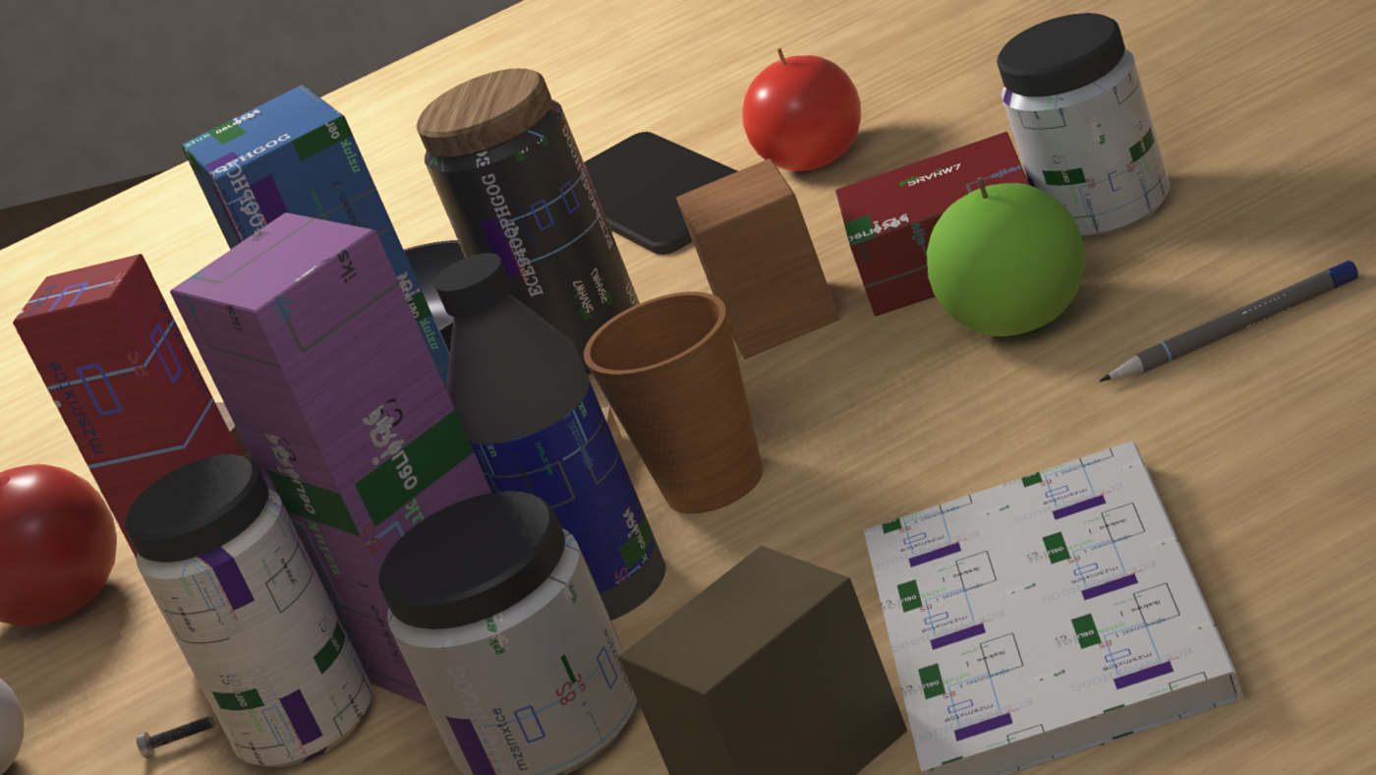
By my estimate, the block seen at <766, 676> is 1008 mm from the camera.
From the viewpoint of this photo, the bottle seen at <544, 428> is 1156 mm away.
From the lens, the spot at <841, 646> is about 1029 mm away.
The Euclidean distance from the jar seen at <248, 611> to the bottle seen at <544, 428> measures 146 mm.
Weighing the jar seen at <248, 611> against the phone seen at <650, 188> for camera distance, the nearer is the jar.
The real-world distance between the block seen at <766, 676> and the phone seen at <650, 188> is approximately 605 mm.
Subtracting the depth of the spot at <1118, 721> from that of the spot at <46, 528> gives 326 mm.
The spot at <365, 3> appears at a camera distance of 4003 mm.
